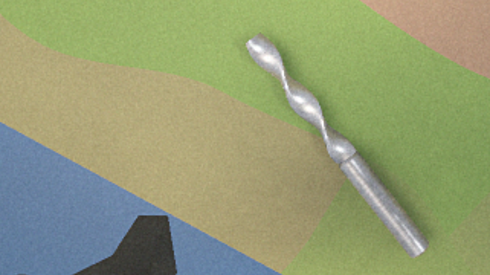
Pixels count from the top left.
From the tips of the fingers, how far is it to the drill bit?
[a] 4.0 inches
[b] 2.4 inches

b

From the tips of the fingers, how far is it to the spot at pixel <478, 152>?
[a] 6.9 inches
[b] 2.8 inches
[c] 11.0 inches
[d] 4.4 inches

b

